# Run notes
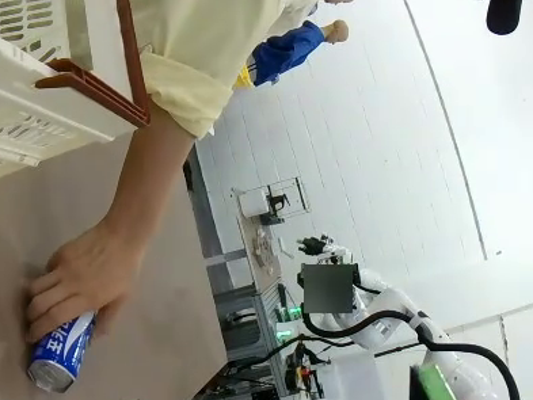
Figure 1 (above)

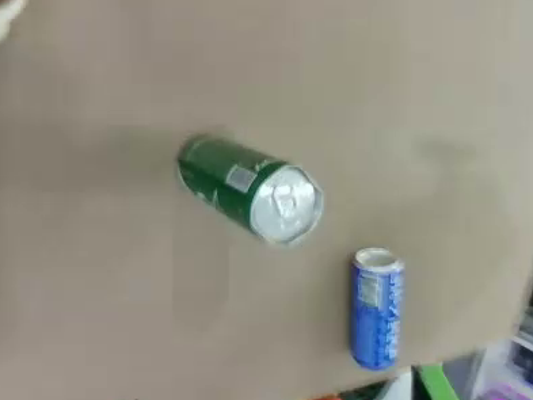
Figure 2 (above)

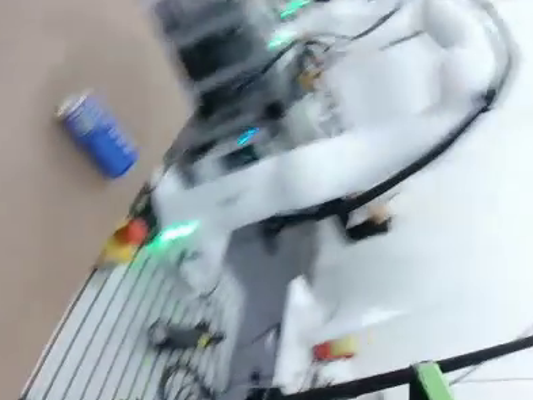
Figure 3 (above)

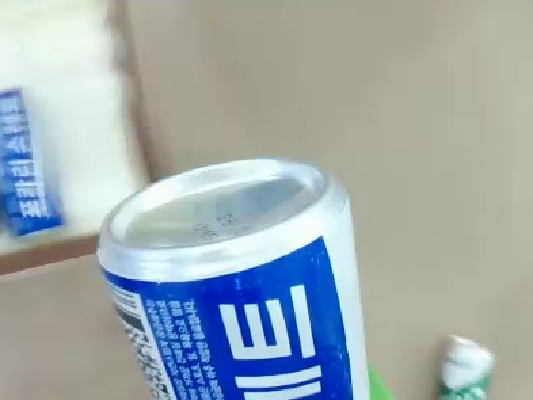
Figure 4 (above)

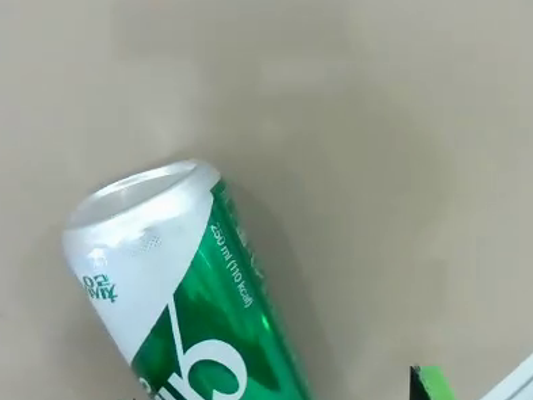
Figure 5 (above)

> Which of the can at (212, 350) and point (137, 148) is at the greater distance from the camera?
point (137, 148)
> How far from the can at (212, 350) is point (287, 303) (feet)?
0.2 feet
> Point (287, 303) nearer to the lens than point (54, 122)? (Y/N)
N
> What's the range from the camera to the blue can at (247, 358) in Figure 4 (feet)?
0.3 feet
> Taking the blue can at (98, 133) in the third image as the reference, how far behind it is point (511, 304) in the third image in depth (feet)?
6.6 feet
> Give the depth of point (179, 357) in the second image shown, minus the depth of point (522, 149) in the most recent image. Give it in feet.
0.8 feet
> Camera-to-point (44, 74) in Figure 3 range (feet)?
2.1 feet
